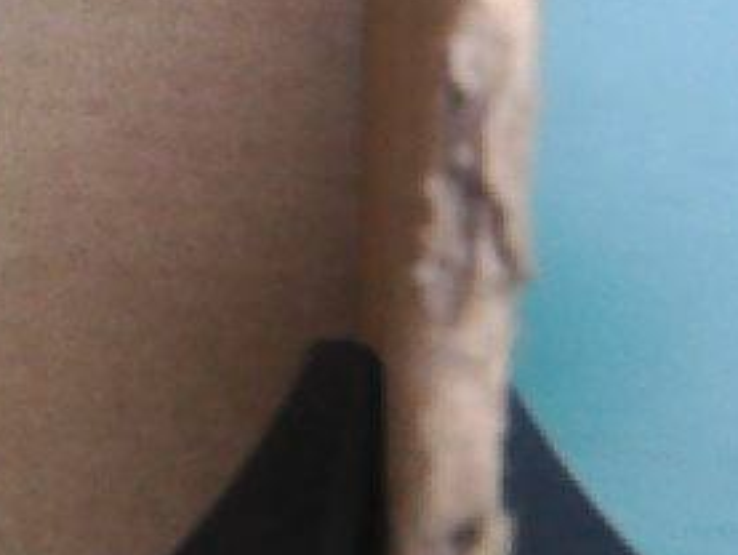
Q1. Estimate the camera's range to pixel (353, 433). Roughly is fine. Answer in a sentence.
A1. The range from the camera to pixel (353, 433) is 10 cm.

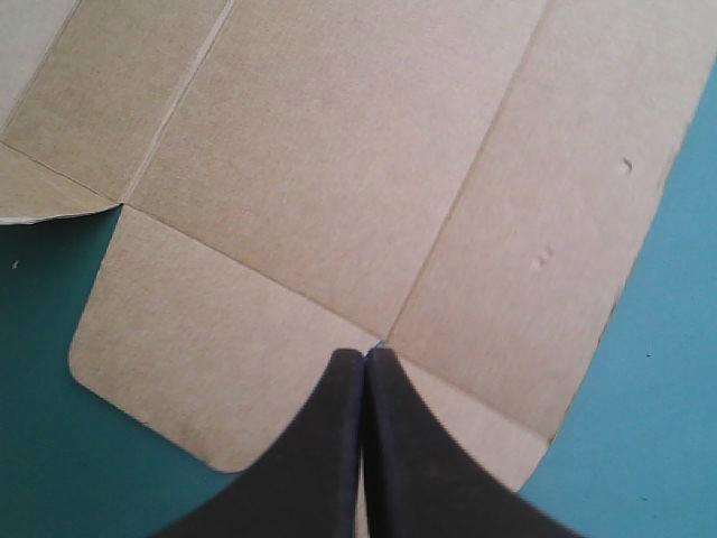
Q2. Estimate the camera's range to pixel (389, 489). Roughly is fine. Answer in a sentence.
A2. The range from the camera to pixel (389, 489) is 7 cm.

